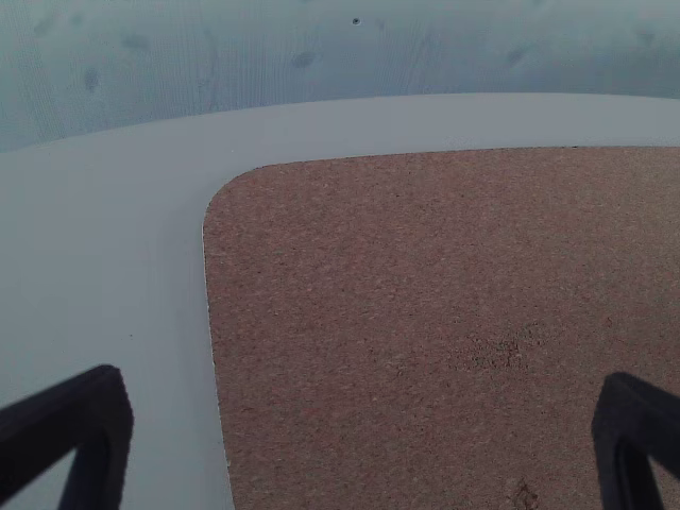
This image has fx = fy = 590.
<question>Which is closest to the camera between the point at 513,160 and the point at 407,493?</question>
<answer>The point at 407,493.</answer>
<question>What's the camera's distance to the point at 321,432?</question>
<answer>~0.234 metres.</answer>
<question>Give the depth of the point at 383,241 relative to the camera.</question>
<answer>~0.284 metres.</answer>
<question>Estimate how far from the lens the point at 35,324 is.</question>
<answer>~0.242 metres.</answer>
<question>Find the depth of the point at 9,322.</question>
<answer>~0.240 metres.</answer>
